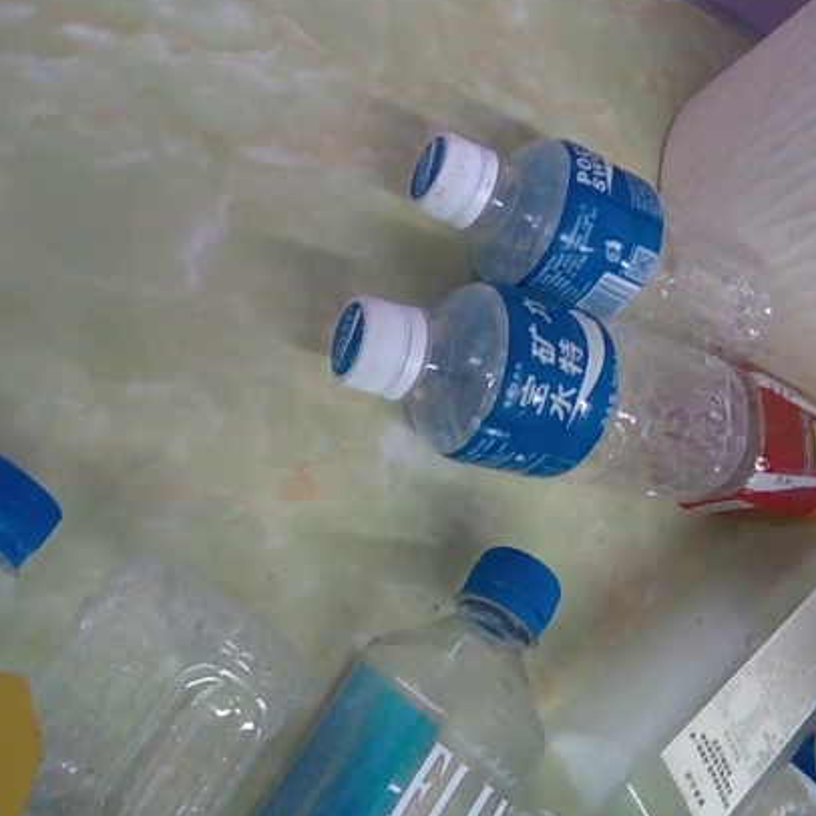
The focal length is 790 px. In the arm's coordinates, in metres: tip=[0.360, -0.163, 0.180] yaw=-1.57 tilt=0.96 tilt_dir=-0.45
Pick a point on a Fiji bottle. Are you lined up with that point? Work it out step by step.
Fiji bottle: pixel (398, 804)
Where the gripper would land, going straight down: (184, 668)
Offset right in the picture ≈ 0.061 m
Offset up in the picture ≈ -0.032 m
Picture right, in the arm's axes = (cos(yaw), sin(yaw)) = (cos(-1.57), sin(-1.57)) = (0.001, -1.000)
Picture up, in the arm's axes = (-sin(yaw), cos(yaw)) = (1.000, 0.001)
Move = offset right × picture right + offset up × picture up = 0.061 × (0.001, -1.000) + (-0.032) × (1.000, 0.001) = (-0.032, -0.061) m
Target = tip + move = (0.360, -0.163) + (-0.032, -0.061) = (0.328, -0.224) m
Distance to move = √((-0.032)² + (-0.061)²) = 0.069 m
Lined up (within 0.02 m)? 0.069 ≥ 0.02, so no
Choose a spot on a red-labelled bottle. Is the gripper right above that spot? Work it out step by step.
Red-labelled bottle: pixel (788, 451)
Where the gripper would land, going straight down: (184, 668)
Offset right in the picture ≈ 0.230 m
Offset up in the picture ≈ 0.088 m
Picture right, in the arm's axes = (cos(yaw), sin(yaw)) = (cos(-1.57), sin(-1.57)) = (0.001, -1.000)
Picture up, in the arm's axes = (-sin(yaw), cos(yaw)) = (1.000, 0.001)
Move = offset right × picture right + offset up × picture up = 0.230 × (0.001, -1.000) + 0.088 × (1.000, 0.001) = (0.088, -0.230) m
Target = tip + move = (0.360, -0.163) + (0.088, -0.230) = (0.448, -0.393) m
Distance to move = √(0.088² + (-0.230)²) = 0.246 m
Lined up (within 0.02 m)? 0.246 ≥ 0.02, so no
